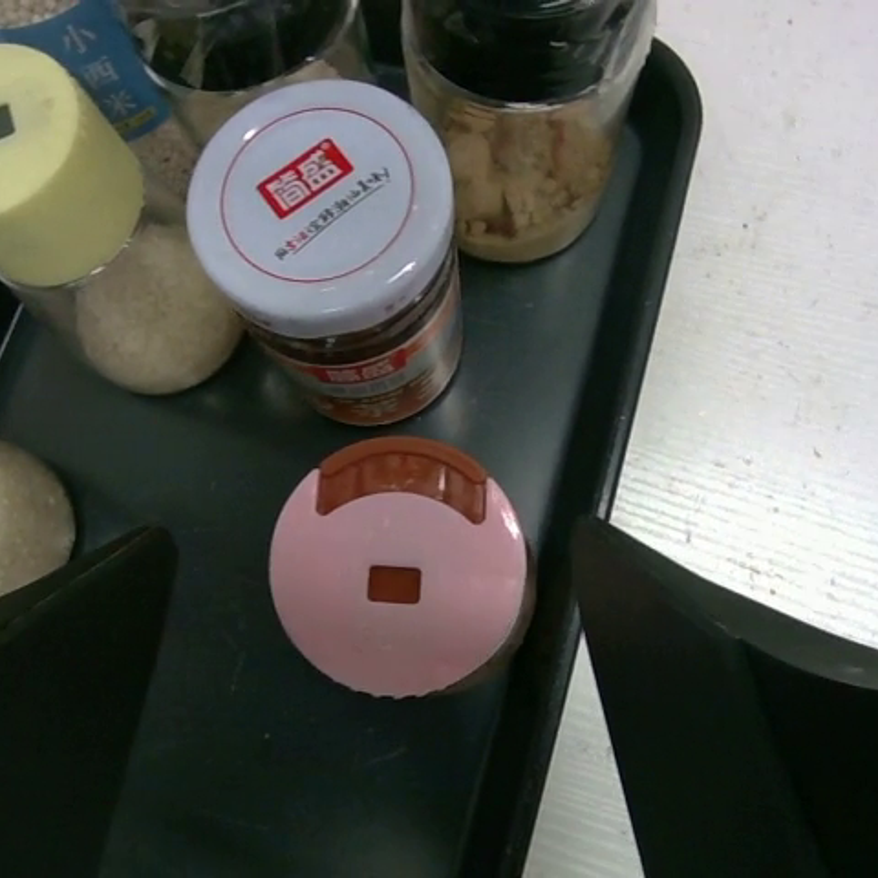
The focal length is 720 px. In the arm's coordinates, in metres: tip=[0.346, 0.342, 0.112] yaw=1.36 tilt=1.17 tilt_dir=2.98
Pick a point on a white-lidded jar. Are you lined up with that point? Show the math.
White-lidded jar: pixel (324, 202)
Spot straight below the gripper: (413, 582)
Gap right in the picture ~ -0.008 m
Gap up in the picture ~ 0.073 m
Picture right, in the arm's axes = (cos(yaw), sin(yaw)) = (cos(1.36), sin(1.36)) = (0.209, 0.978)
Picture up, in the arm's axes = (-sin(yaw), cos(yaw)) = (-0.978, 0.209)
Move = gap right * picture right + gap up * picture up = -0.008 * (0.209, 0.978) + 0.073 * (-0.978, 0.209) = (-0.073, 0.007) m
New position = tip + move = (0.346, 0.342) + (-0.073, 0.007) = (0.273, 0.349) m
Length of the move = sqrt((-0.073)**2 + 0.007**2) = 0.073 m
Lined up (within 0.02 m)? 0.073 >= 0.02, so no
